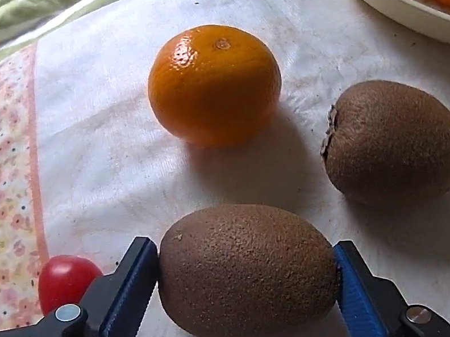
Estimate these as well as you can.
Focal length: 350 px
Question: Going by the photo, to move the kiwi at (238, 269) to where the cherry tomato at (65, 277) is, would you go right or left?
Answer: left

Question: As seen in the frame, should the large orange at (213, 77) be carried up or down to reach the cherry tomato at (65, 277)?
Answer: down

Question: In the robot's view, is the large orange at (213, 77) wider than 0.034 meters? Write 1 for yes and 0 for no.
Answer: 1

Question: If the robot picked up the kiwi and carried it over to the large orange at (213, 77), would it move up or down in the image?
Answer: up

Question: Direction check: does moving the cherry tomato at (65, 277) to the large orange at (213, 77) mean going left or right in the image?
Answer: right

